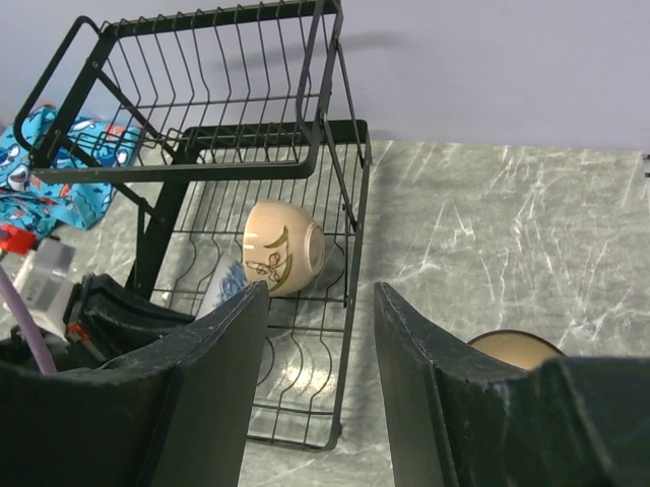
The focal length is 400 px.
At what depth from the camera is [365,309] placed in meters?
0.493

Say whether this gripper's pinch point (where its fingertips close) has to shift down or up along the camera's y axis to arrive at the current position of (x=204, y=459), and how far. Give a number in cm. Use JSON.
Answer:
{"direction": "down", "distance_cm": 2.6}

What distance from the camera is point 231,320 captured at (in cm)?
10.3

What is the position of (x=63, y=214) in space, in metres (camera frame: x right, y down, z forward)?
(-0.435, -0.044, 0.639)

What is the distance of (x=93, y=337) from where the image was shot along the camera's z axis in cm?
32.9

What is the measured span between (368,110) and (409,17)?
0.490 ft

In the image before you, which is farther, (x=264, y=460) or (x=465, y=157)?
(x=465, y=157)

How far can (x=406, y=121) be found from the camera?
1.850 feet

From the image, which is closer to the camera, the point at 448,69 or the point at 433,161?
the point at 448,69

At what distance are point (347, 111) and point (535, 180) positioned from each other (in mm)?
272

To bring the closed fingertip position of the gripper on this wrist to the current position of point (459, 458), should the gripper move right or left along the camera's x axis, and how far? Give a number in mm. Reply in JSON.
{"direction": "right", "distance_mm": 24}

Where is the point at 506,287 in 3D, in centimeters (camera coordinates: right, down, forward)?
(20.5, 5.4, 47.0)

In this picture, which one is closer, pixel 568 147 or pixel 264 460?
pixel 264 460

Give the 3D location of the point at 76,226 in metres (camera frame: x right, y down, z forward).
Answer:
(-0.416, -0.025, 0.644)

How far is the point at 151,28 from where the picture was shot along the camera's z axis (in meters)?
0.430

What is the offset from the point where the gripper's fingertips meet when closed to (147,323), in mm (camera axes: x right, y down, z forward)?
(-163, 56, 213)

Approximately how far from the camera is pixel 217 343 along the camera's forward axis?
8.9 cm

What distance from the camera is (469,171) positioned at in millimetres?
549

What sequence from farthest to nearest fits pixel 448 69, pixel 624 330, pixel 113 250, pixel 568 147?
pixel 113 250, pixel 568 147, pixel 448 69, pixel 624 330

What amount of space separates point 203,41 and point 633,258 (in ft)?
1.934

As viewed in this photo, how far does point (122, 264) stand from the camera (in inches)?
23.65

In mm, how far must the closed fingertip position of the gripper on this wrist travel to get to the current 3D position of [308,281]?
313

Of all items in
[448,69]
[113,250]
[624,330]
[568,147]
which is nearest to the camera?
[624,330]

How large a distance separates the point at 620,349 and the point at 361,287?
0.945ft

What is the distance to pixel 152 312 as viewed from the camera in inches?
14.84

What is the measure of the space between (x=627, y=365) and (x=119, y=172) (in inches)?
14.36

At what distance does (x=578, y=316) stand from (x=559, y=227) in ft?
0.365
